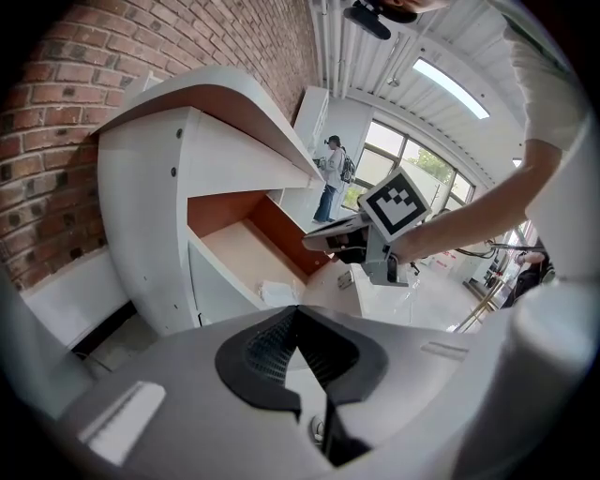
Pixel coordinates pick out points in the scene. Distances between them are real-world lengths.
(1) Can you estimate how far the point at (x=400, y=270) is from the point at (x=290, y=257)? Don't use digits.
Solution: thirty-two centimetres
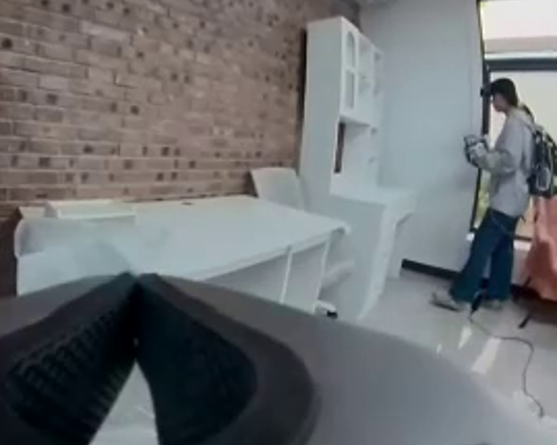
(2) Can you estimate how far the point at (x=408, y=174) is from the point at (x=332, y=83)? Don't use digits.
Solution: one hundred forty-two centimetres
